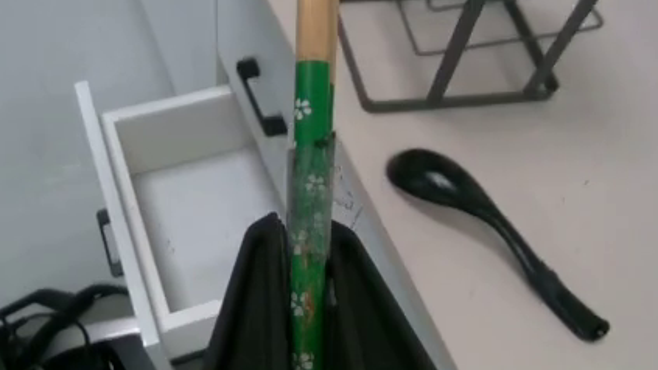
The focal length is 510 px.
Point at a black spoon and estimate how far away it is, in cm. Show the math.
Position in the image: (425, 171)
Edge pixels: (402, 154), (609, 326)
Span in pixels = √((609 - 402)² + (326 - 154)²) = 269 px
Real span ≈ 16.0 cm
Distance from the camera = focal length · real span / span in pixels = 510 · 16.0 / 269 = 30.3 cm
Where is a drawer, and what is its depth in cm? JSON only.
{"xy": [190, 190], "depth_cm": 79.8}
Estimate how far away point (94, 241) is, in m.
1.171
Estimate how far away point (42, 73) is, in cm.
135.3
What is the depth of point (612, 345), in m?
0.299
